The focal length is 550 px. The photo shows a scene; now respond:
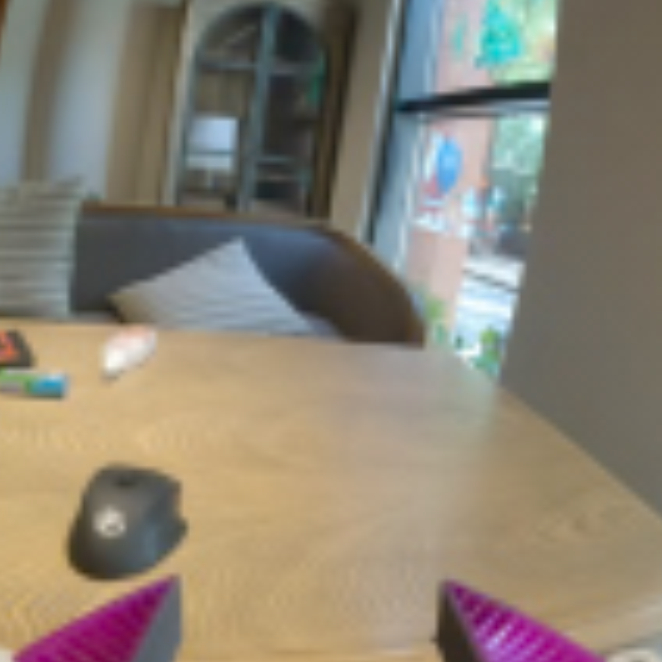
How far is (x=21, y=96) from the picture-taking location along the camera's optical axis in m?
2.441

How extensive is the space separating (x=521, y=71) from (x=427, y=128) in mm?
644

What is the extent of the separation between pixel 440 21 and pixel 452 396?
2050 mm

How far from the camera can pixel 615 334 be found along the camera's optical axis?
105.6cm

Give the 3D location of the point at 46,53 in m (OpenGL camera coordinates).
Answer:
(-1.507, 1.574, -2.401)

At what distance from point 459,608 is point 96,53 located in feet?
10.259

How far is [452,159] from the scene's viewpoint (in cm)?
209.2

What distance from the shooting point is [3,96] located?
2.410 m

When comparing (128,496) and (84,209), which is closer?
(128,496)

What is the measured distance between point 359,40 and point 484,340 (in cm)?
169.8

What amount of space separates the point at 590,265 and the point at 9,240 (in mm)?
1559

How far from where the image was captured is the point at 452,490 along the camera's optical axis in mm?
496

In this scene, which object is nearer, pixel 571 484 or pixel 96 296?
pixel 571 484

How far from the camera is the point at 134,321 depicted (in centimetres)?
144.9

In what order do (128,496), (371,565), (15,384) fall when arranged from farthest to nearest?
(15,384) → (371,565) → (128,496)

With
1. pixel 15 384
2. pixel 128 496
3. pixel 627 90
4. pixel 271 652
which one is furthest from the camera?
pixel 627 90

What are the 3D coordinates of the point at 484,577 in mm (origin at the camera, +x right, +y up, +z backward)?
(118, -182, -371)

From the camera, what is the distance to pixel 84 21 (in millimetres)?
2407

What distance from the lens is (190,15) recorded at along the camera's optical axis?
227.8cm

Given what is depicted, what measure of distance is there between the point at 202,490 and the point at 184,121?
2.424 meters

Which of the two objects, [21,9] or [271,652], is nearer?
[271,652]

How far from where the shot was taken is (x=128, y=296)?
1.537 meters

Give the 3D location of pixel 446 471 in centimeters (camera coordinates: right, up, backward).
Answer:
(11.7, -13.9, -52.9)
